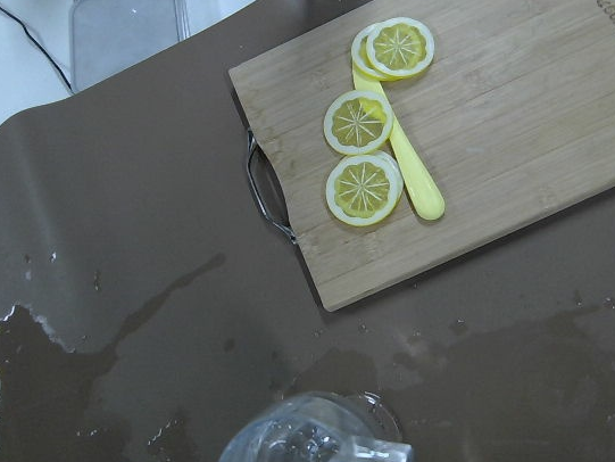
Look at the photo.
distance from camera to point (443, 80) (m)?
Answer: Roughly 0.432m.
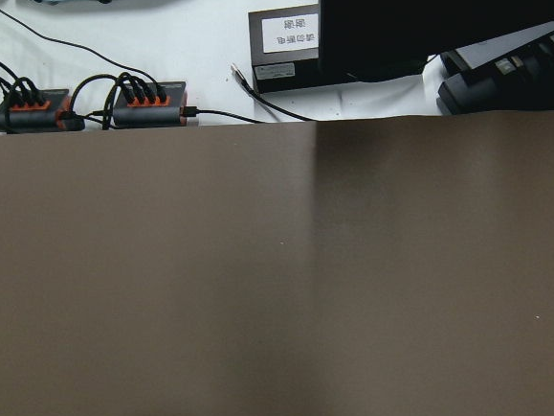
distance from camera to point (549, 181) (m)?
Answer: Roughly 0.445m.
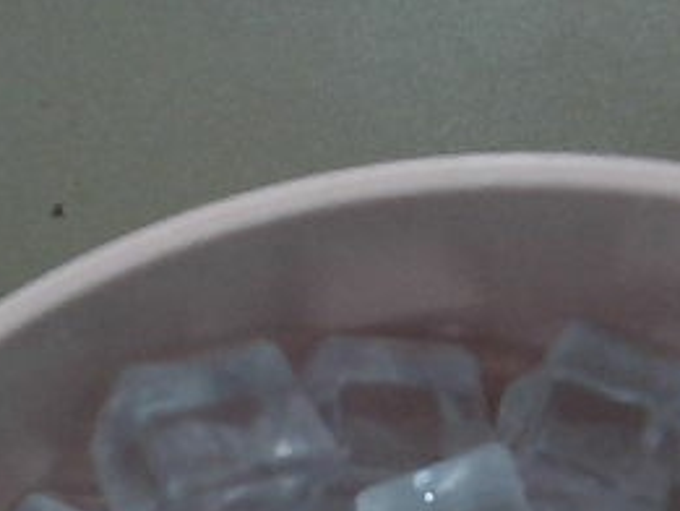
distance from camera to point (61, 254) (m)?
Answer: Roughly 0.223m.
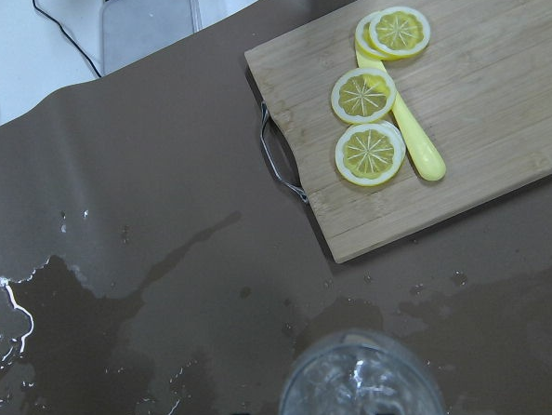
distance from camera to point (445, 209) (m)?
Answer: Roughly 0.357m.
